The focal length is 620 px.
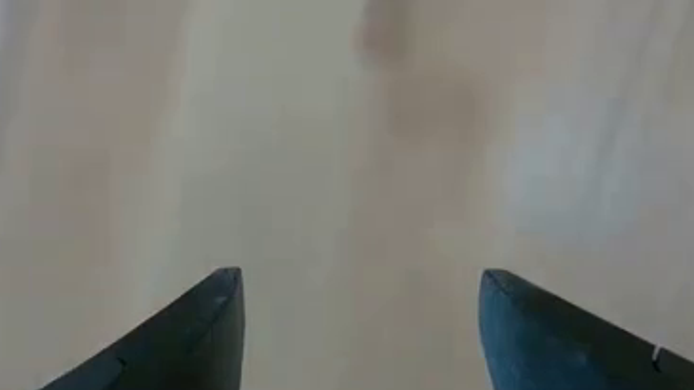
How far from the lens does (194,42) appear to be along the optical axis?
156 mm

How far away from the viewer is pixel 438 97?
0.498 ft

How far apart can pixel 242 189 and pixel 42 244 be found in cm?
5.6

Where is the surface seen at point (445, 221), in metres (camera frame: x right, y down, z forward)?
(0.024, 0.006, 0.151)

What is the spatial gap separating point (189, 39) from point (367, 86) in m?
0.048

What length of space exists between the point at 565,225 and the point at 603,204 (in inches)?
0.39

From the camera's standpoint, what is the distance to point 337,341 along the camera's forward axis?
0.500 ft

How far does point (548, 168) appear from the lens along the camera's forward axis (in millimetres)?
150

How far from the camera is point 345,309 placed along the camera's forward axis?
15.2 centimetres

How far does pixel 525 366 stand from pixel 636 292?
0.071 metres

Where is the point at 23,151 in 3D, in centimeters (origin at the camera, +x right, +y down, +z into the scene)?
(-8.6, -1.2, 15.8)

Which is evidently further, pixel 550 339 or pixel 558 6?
pixel 558 6

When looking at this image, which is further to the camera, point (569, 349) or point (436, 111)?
point (436, 111)

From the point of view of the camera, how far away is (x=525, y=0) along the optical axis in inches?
5.94

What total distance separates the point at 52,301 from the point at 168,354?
0.341ft

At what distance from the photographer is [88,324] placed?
0.513ft

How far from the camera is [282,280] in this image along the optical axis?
0.154 metres

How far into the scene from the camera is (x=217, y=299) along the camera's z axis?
8.9cm

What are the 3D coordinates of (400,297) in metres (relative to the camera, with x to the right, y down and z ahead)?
(0.013, 0.025, 0.152)

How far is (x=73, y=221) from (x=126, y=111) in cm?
3.2

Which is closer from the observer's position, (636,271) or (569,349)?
(569,349)
